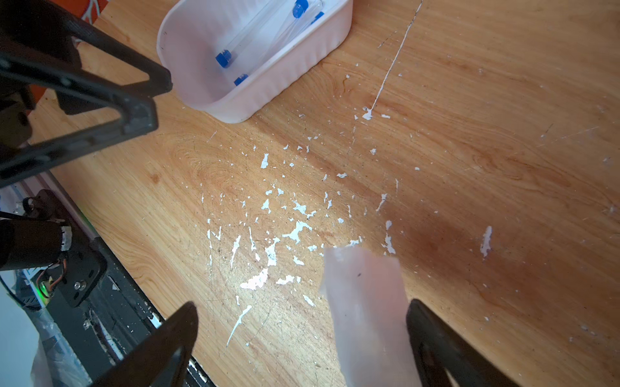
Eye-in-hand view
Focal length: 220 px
Q1. how far is the white tray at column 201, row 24 off the gripper centerline, left or right?
A1. left 5.8 inches

Q2. What is the projected distance from the fingertips to the white tray along the approach direction?
A2. about 12.1 inches

